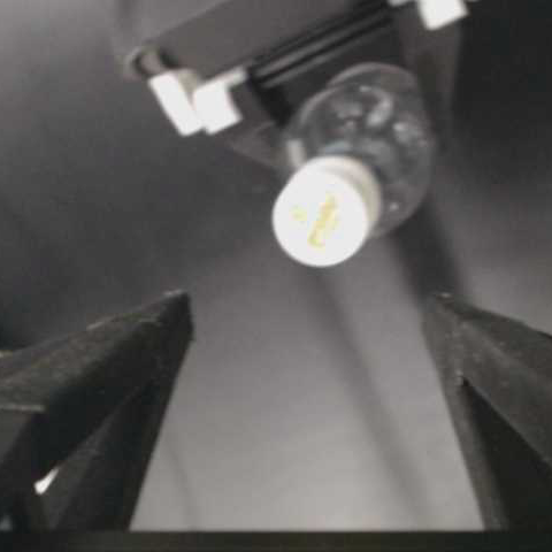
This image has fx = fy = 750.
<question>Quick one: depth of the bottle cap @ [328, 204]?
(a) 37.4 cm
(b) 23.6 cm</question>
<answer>b</answer>
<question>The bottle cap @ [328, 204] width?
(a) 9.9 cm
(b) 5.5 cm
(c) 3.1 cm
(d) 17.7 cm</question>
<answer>c</answer>
